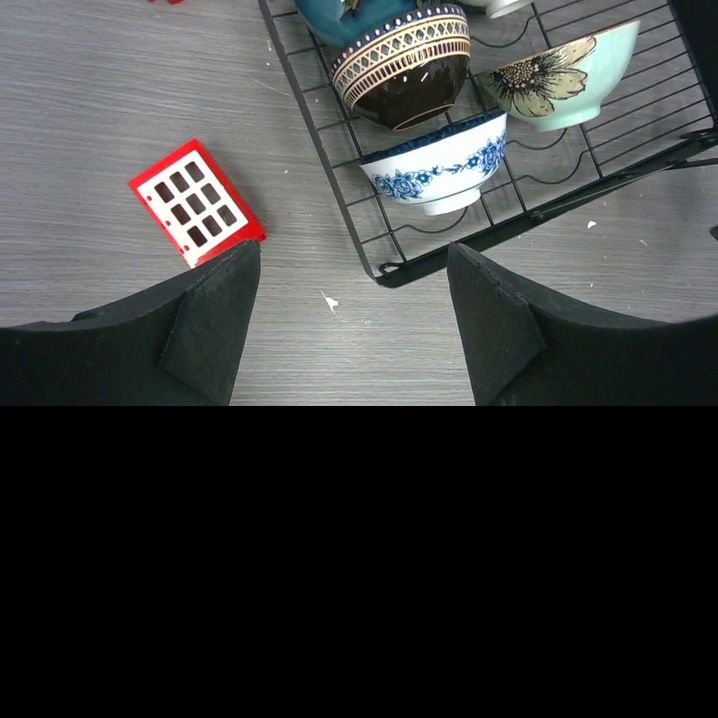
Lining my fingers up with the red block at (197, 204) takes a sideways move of 13 cm to the left.
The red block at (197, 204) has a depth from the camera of 29 cm.
